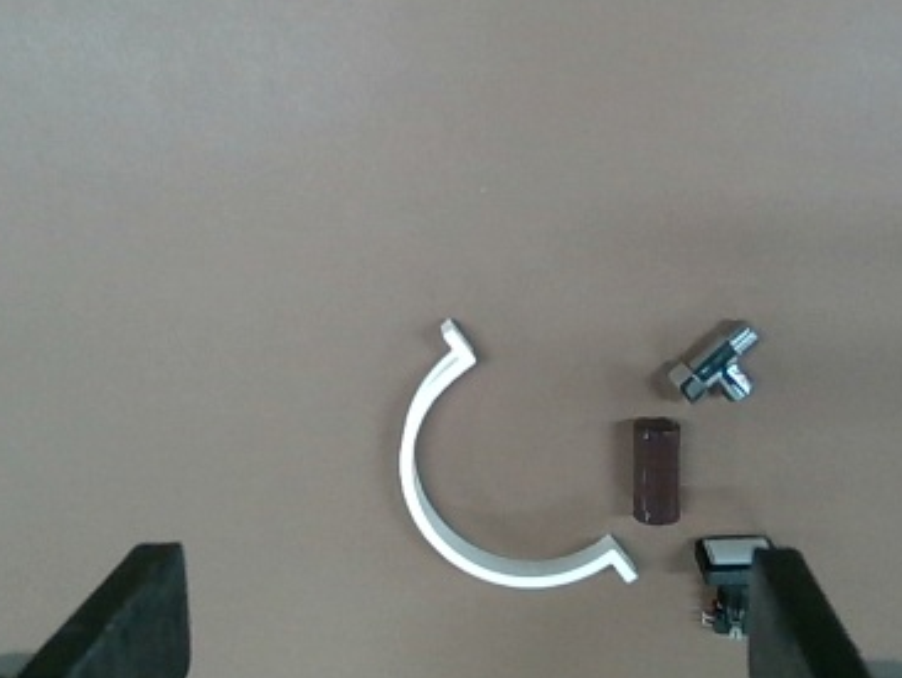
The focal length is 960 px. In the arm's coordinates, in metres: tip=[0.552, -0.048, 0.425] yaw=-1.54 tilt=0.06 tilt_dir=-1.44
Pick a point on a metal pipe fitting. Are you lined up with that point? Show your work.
Metal pipe fitting: pixel (718, 366)
Going straight down, the gripper lands at: (474, 284)
Error right in the image ≈ 0.148 m
Error up in the image ≈ -0.053 m
Image right, in the arm's axes = (cos(yaw), sin(yaw)) = (cos(-1.54), sin(-1.54)) = (0.031, -1.000)
Image up, in the arm's axes = (-sin(yaw), cos(yaw)) = (1.000, 0.031)
Move = error right * image right + error up * image up = 0.148 * (0.031, -1.000) + (-0.053) * (1.000, 0.031) = (-0.048, -0.150) m
Target = tip + move = (0.552, -0.048) + (-0.048, -0.150) = (0.504, -0.198) m
Distance to move = sqrt((-0.048)^2 + (-0.150)^2) = 0.157 m
Lined up (within 0.02 m)? 0.157 >= 0.02, so no
